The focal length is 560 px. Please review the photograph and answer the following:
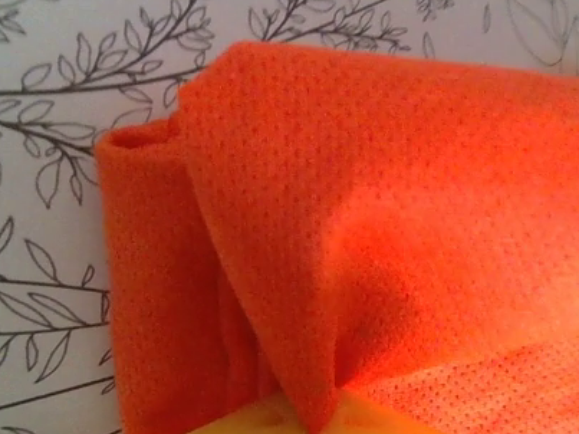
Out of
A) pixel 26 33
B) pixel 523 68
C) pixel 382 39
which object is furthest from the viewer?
pixel 523 68

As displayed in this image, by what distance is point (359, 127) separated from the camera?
0.248 ft

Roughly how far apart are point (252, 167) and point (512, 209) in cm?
4.0

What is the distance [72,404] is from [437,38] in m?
0.095

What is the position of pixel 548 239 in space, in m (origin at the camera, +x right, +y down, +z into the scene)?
(0.040, 0.003, 0.086)

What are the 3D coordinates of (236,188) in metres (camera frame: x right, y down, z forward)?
(-0.007, -0.004, 0.073)

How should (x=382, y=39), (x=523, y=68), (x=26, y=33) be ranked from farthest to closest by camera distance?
(x=523, y=68) > (x=382, y=39) > (x=26, y=33)

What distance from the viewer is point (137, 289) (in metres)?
0.084

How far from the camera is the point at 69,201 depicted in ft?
0.266

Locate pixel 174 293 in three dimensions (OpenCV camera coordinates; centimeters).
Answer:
(-1.8, 1.2, 8.6)

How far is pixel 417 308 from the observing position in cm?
8.4

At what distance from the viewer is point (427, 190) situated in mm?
79

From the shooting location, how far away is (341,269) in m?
0.079

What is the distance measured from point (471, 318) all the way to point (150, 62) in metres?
0.063

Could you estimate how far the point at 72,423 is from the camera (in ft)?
0.284

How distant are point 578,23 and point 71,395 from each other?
14.0cm

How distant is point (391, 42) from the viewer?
0.107 meters

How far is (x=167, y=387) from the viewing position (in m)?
0.089

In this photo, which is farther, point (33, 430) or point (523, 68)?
point (523, 68)

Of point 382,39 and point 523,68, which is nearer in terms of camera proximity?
point 382,39

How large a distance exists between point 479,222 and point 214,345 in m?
0.046
